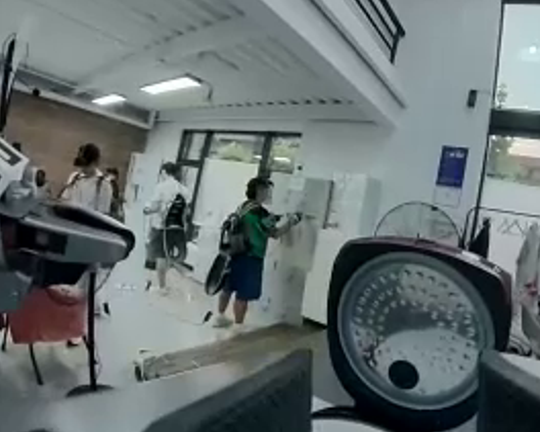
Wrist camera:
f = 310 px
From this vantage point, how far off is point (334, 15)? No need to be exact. 2.1 m
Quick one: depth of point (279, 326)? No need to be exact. 3.6 m
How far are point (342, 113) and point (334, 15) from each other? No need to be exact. 1.9 m
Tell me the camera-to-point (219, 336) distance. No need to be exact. 3.3 m
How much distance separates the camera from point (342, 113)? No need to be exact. 3.9 m
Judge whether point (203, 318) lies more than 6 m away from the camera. nope
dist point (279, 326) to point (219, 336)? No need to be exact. 0.7 m
